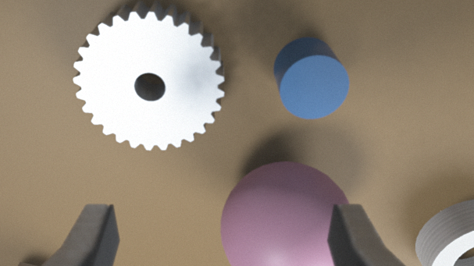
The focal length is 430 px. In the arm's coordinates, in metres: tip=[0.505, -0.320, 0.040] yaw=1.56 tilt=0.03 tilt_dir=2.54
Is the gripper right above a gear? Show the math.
Gear: pixel (160, 54)
Where the gripper would land: (221, 110)
Offset right in the picture ≈ -0.021 m
Offset up in the picture ≈ 0.031 m
Picture right, in the arm's axes = (cos(yaw), sin(yaw)) = (cos(1.56), sin(1.56)) = (0.011, 1.000)
Picture up, in the arm's axes = (-sin(yaw), cos(yaw)) = (-1.000, 0.011)
Move = offset right * picture right + offset up * picture up = -0.021 * (0.011, 1.000) + 0.031 * (-1.000, 0.011) = (-0.031, -0.021) m
New position = tip + move = (0.505, -0.320) + (-0.031, -0.021) = (0.474, -0.341) m
Distance to move = sqrt((-0.031)^2 + (-0.021)^2) = 0.037 m
Lined up (within 0.02 m)? 0.037 >= 0.02, so no
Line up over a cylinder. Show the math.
Cylinder: pixel (310, 78)
Where the gripper would land: (221, 110)
Offset right in the picture ≈ 0.033 m
Offset up in the picture ≈ 0.023 m
Picture right, in the arm's axes = (cos(yaw), sin(yaw)) = (cos(1.56), sin(1.56)) = (0.011, 1.000)
Picture up, in the arm's axes = (-sin(yaw), cos(yaw)) = (-1.000, 0.011)
Move = offset right * picture right + offset up * picture up = 0.033 * (0.011, 1.000) + 0.023 * (-1.000, 0.011) = (-0.023, 0.033) m
New position = tip + move = (0.505, -0.320) + (-0.023, 0.033) = (0.482, -0.287) m
Distance to move = sqrt((-0.023)^2 + 0.033^2) = 0.040 m
Already lined up (within 0.02 m)? 0.040 >= 0.02, so no
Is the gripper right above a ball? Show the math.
Ball: pixel (282, 228)
Where the gripper would land: (221, 110)
Offset right in the picture ≈ 0.022 m
Offset up in the picture ≈ -0.024 m
Picture right, in the arm's axes = (cos(yaw), sin(yaw)) = (cos(1.56), sin(1.56)) = (0.011, 1.000)
Picture up, in the arm's axes = (-sin(yaw), cos(yaw)) = (-1.000, 0.011)
Move = offset right * picture right + offset up * picture up = 0.022 * (0.011, 1.000) + (-0.024) * (-1.000, 0.011) = (0.024, 0.022) m
New position = tip + move = (0.505, -0.320) + (0.024, 0.022) = (0.529, -0.298) m
Distance to move = sqrt(0.024^2 + 0.022^2) = 0.033 m
Lined up (within 0.02 m)? 0.033 >= 0.02, so no
